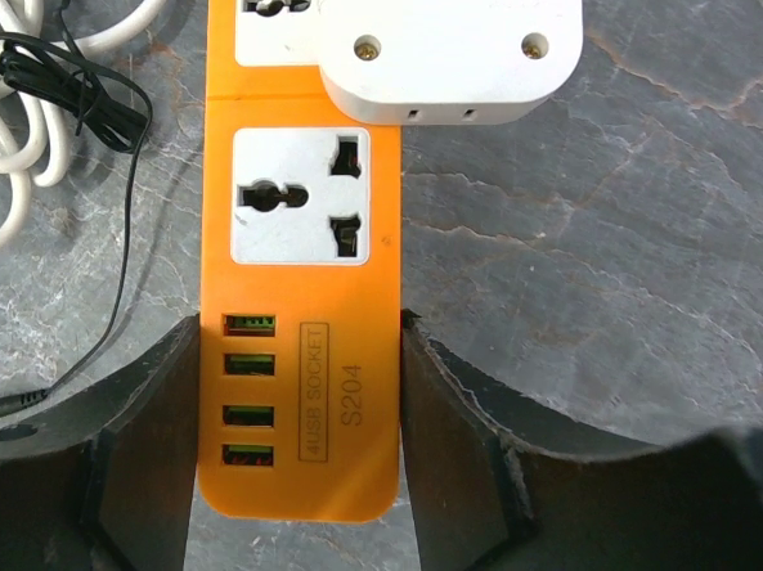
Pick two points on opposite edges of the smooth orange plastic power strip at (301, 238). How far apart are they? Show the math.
Actual size ≈ 10.6 cm
Edge pixels: (297, 518), (304, 67)
Size in the image = √((304 - 297)² + (518 - 67)²) = 451 px
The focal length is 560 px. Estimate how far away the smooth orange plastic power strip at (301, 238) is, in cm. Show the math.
Depth = focal length × actual size / size in the image = 560 × 10.6 / 451 = 13.2 cm
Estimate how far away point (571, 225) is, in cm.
23.1
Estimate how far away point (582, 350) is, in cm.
23.2
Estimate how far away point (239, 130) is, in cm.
13.3
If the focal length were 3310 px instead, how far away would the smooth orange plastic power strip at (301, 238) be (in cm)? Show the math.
Depth = focal length × actual size / size in the image = 3310 × 10.6 / 451 = 77.8 cm
